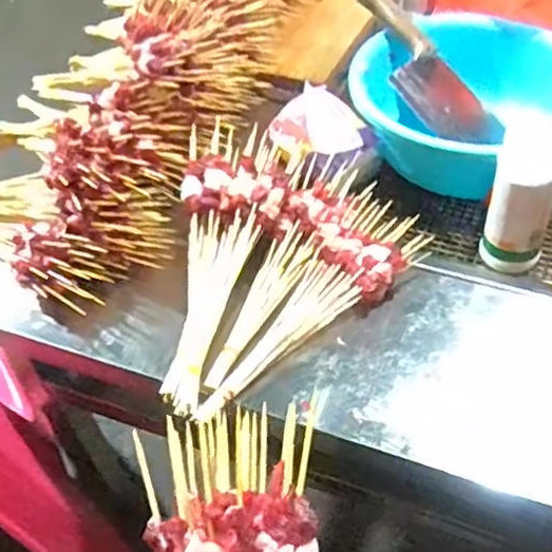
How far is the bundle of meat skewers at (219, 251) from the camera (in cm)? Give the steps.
Edges: (219, 121), (187, 415)
Real size ≈ 28.3 cm
Size in the image = √((219 − 187)² + (415 − 121)²) = 296 px
Focal length ≈ 670 px
Distance = focal length × real size ÷ size in the image = 670 × 28.3 ÷ 296 = 64.1 cm
